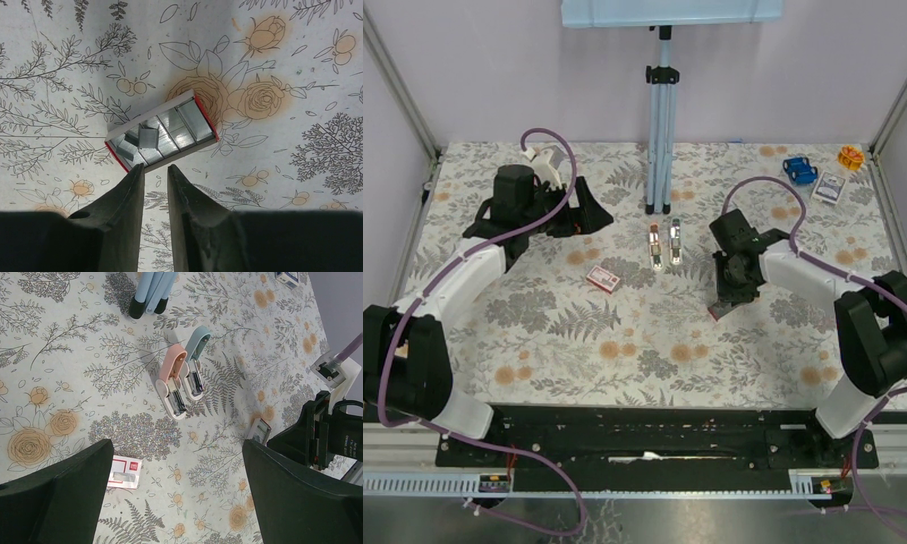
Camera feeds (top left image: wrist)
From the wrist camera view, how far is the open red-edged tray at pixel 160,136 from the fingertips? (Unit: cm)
3
